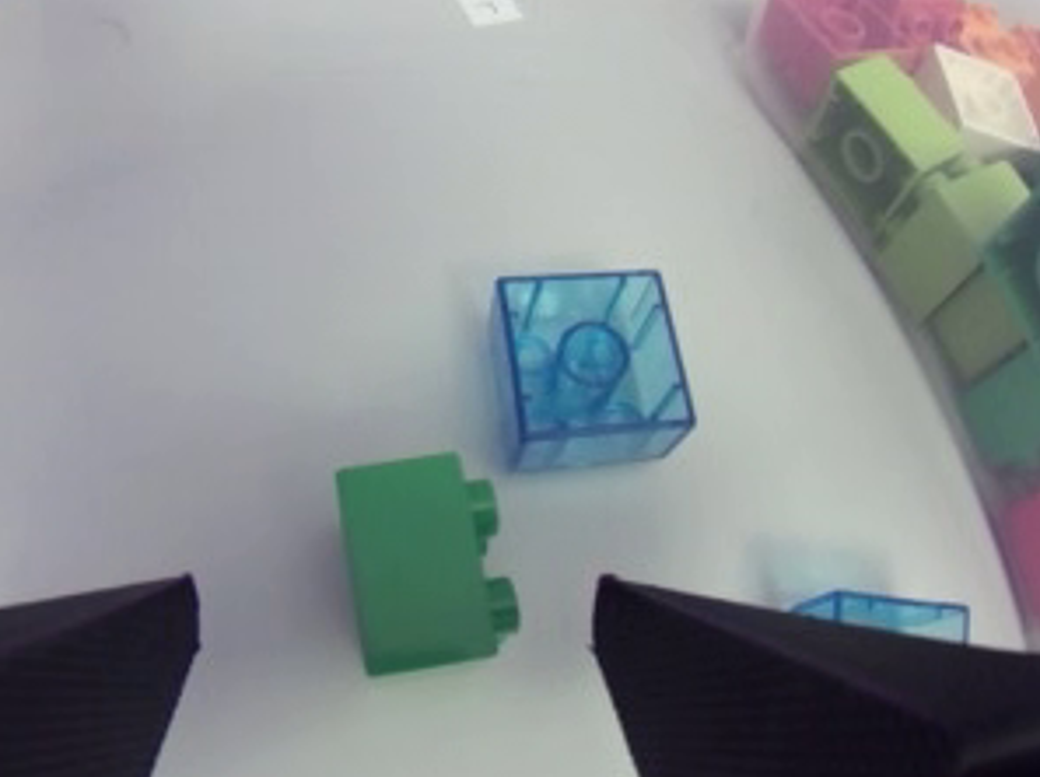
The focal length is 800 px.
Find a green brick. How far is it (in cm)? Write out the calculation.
Position in the image: (432, 610)
Edge pixels: (409, 461), (446, 664)
Size in the image = √((446 - 409)² + (664 - 461)²) = 206 px
Real size ≈ 3.1 cm
Distance = focal length × real size / size in the image = 800 × 3.1 / 206 = 12.0 cm
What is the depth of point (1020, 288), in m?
0.118
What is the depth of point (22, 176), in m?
0.181
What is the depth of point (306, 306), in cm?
16.6
